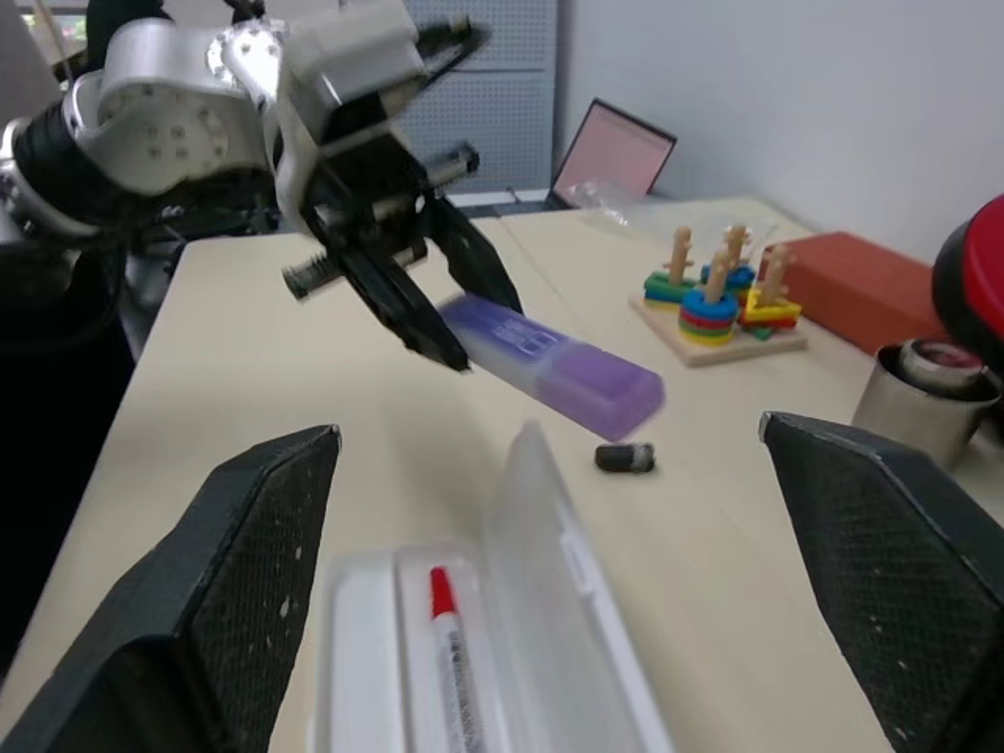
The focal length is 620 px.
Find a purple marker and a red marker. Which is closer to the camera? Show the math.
Purple marker: at (590, 385), depth ≈ 21.9 cm
Red marker: at (451, 650), depth ≈ 29.5 cm
Comparison: 21.9 < 29.5
Closer to the camera: purple marker
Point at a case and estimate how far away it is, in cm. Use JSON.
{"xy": [593, 686], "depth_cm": 21.8}
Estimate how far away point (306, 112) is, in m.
0.22
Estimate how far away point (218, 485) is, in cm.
7.3
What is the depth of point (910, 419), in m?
0.40
